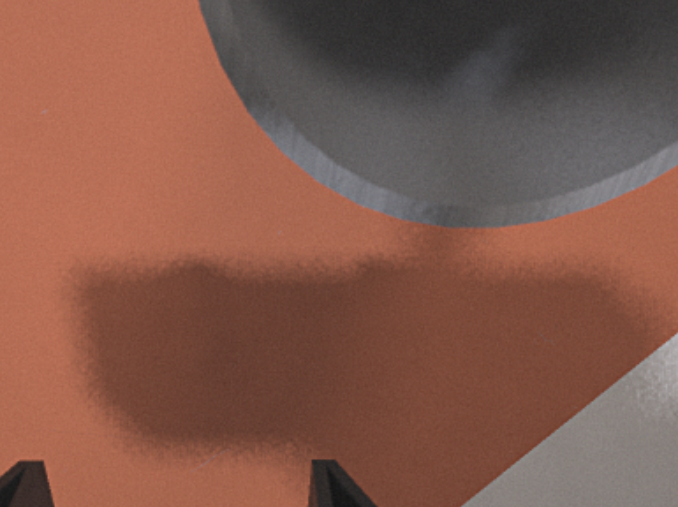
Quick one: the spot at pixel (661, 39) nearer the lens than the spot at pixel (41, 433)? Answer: Yes.
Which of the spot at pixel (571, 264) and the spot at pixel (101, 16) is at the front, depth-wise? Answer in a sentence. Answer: The spot at pixel (101, 16) sits closer.
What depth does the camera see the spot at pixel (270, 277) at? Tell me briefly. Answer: Depth: 19.3 cm.
